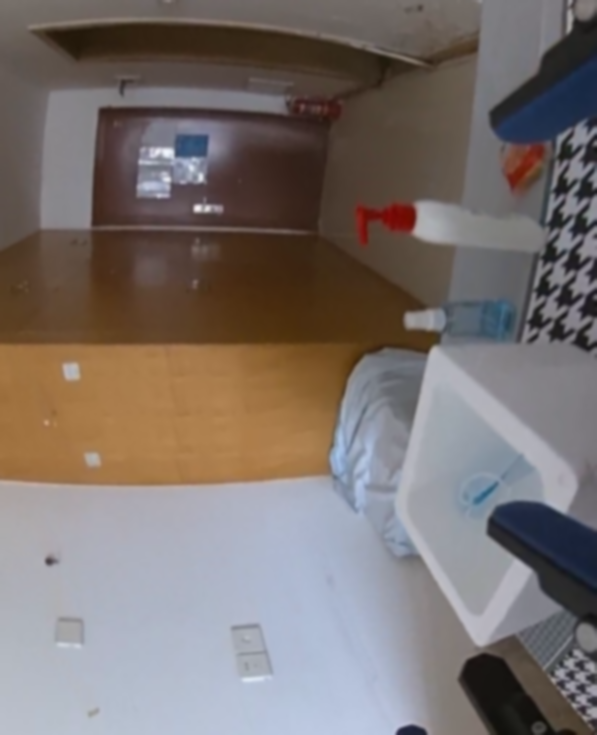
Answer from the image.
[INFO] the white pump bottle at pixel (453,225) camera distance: 37 centimetres
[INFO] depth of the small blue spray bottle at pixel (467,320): 45 centimetres
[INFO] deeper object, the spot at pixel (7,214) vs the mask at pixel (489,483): the spot at pixel (7,214)
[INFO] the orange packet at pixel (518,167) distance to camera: 39 centimetres
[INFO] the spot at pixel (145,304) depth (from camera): 176 centimetres
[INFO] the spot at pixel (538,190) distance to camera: 39 centimetres
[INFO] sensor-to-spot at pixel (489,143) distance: 46 centimetres
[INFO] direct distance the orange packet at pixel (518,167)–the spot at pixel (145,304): 163 centimetres
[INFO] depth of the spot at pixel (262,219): 370 centimetres
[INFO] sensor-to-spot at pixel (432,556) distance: 34 centimetres
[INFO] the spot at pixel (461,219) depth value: 37 centimetres
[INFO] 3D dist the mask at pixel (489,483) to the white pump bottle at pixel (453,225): 24 centimetres
